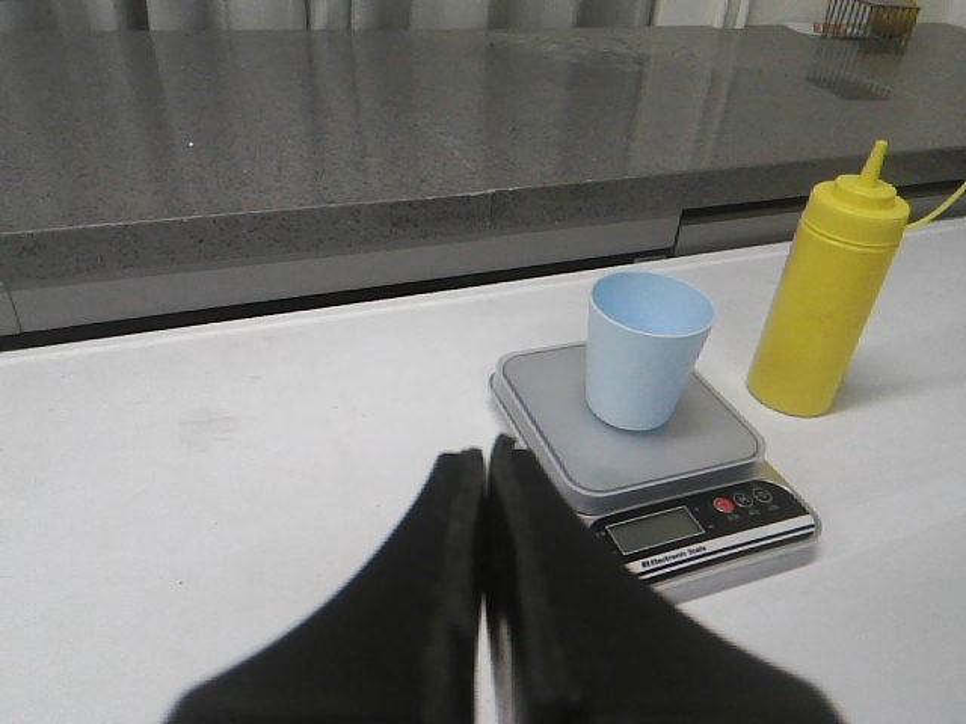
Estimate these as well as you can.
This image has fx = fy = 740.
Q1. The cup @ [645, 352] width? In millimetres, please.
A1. My estimate is 67 mm.

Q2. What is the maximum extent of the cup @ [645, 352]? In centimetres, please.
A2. It's about 10.1 cm long.

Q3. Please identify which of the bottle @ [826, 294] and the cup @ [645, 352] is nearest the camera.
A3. the cup

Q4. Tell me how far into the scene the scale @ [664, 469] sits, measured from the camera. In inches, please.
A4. The depth is 17.7 in.

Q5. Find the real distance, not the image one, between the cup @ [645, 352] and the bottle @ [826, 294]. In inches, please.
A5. About 6.1 in.

